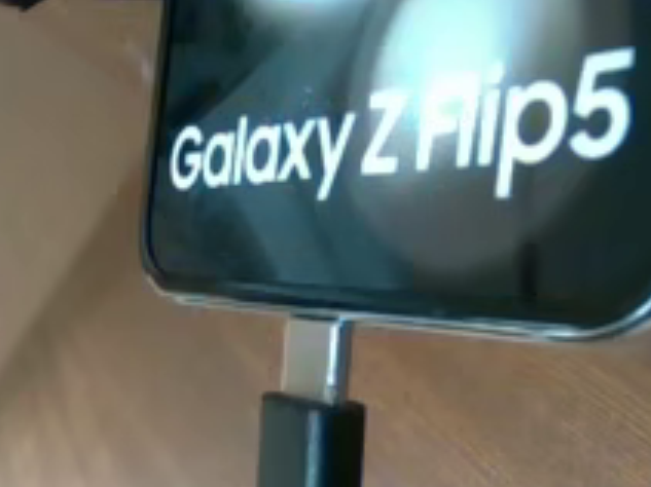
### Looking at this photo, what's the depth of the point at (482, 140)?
75 millimeters

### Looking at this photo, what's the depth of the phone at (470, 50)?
77 millimeters

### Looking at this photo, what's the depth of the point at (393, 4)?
85 millimeters

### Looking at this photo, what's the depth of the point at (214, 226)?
101 millimeters

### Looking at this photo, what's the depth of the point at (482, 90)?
76 millimeters

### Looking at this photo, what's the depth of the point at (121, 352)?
673 millimeters

